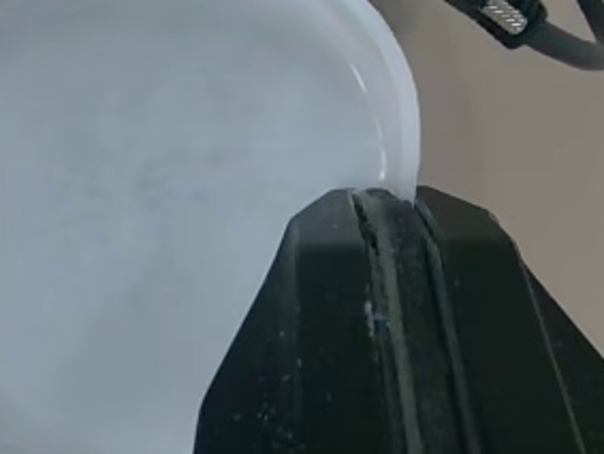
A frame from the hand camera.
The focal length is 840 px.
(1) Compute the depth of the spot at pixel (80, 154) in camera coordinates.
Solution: approx. 10.1cm
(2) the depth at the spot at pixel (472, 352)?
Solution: approx. 6.5cm
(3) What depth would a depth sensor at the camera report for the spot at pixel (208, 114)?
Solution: approx. 10.3cm
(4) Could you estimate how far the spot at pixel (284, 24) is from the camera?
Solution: approx. 10.0cm
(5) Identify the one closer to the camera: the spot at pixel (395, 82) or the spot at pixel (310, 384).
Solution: the spot at pixel (310, 384)
